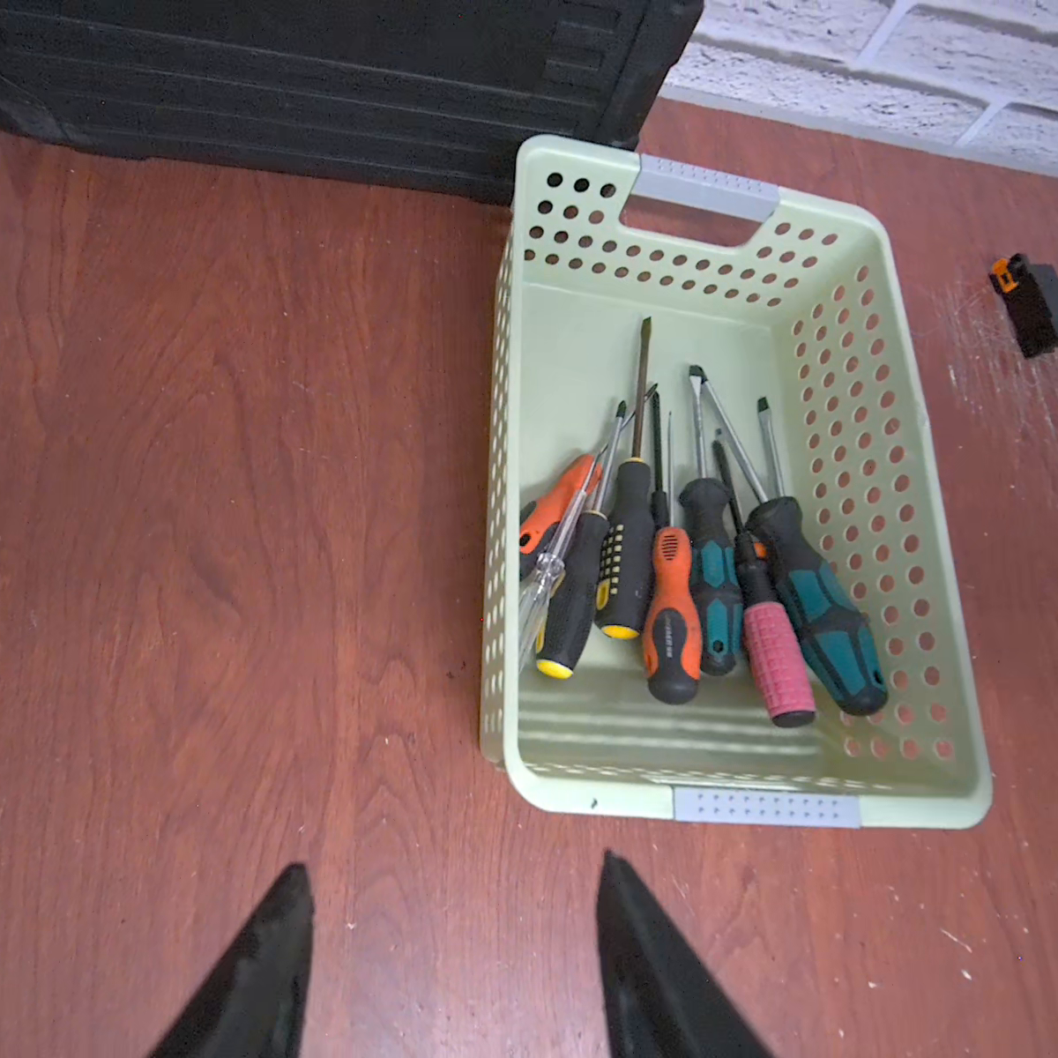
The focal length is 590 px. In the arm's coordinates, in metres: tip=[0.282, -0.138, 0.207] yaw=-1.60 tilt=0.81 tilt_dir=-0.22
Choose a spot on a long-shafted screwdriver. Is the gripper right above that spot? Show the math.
Long-shafted screwdriver: pixel (623, 570)
Going straight down, the gripper lands at: (382, 792)
Error right in the image ≈ 0.119 m
Error up in the image ≈ 0.101 m
Image right, in the arm's axes = (cos(yaw), sin(yaw)) = (cos(-1.60), sin(-1.60)) = (-0.029, -1.000)
Image up, in the arm's axes = (-sin(yaw), cos(yaw)) = (1.000, -0.029)
Move = error right × image right + error up × image up = 0.119 × (-0.029, -1.000) + 0.101 × (1.000, -0.029) = (0.098, -0.122) m
New position = tip + move = (0.282, -0.138) + (0.098, -0.122) = (0.380, -0.260) m
Distance to move = √(0.098² + (-0.122)²) = 0.156 m
Lined up (within 0.02 m)? 0.156 ≥ 0.02, so no
